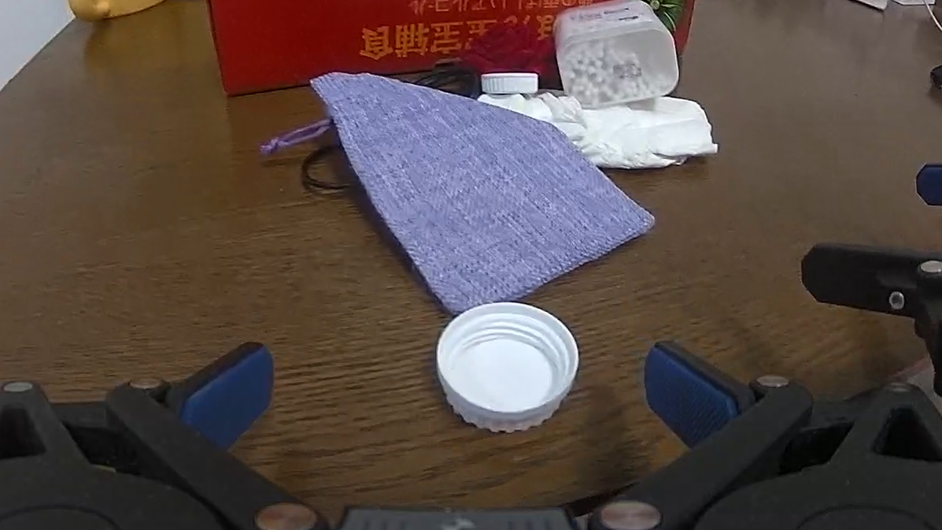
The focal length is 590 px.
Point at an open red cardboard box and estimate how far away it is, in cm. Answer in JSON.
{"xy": [386, 24], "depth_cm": 33.7}
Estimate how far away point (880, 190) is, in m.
0.272
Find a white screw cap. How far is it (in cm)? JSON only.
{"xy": [507, 366], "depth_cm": 16.7}
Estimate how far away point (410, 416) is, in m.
0.168
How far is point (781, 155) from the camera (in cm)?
29.7
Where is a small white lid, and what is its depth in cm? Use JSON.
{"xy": [509, 84], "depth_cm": 29.9}
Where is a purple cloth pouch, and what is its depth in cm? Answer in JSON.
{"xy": [464, 189], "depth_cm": 23.7}
